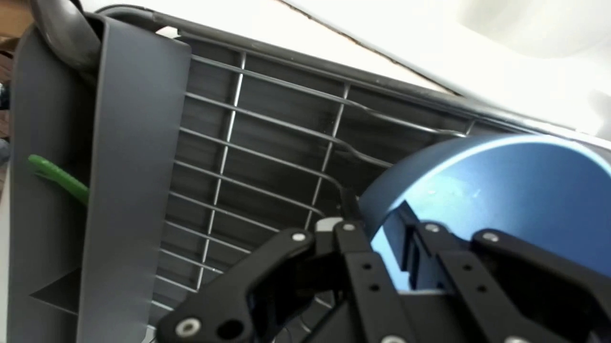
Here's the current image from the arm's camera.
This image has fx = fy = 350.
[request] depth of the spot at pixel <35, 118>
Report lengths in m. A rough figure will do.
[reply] Estimated at 0.21 meters.
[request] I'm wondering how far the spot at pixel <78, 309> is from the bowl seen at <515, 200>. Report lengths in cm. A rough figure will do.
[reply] Just about 31 centimeters.
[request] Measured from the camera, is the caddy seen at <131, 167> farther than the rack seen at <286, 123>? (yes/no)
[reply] no
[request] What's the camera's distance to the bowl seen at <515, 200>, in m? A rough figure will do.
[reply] About 0.22 meters.
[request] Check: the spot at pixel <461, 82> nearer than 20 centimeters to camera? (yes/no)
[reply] no
